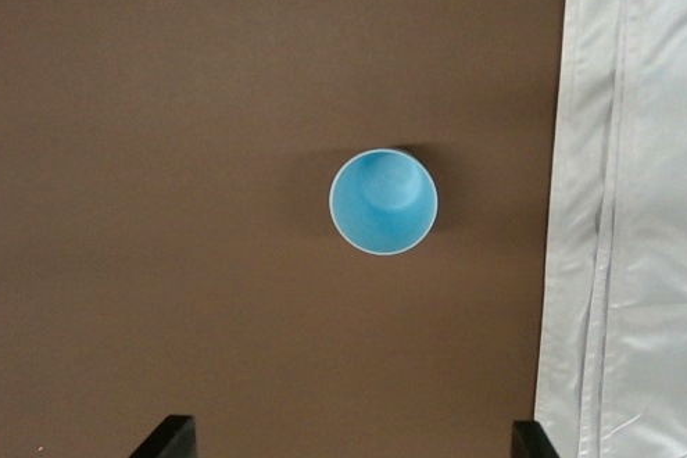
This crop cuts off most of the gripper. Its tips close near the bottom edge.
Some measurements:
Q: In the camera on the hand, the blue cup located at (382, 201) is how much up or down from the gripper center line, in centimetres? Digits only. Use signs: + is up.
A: 7.0
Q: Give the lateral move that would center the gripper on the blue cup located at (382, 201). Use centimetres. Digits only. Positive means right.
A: 0.4
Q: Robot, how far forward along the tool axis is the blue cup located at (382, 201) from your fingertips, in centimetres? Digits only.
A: 30.6
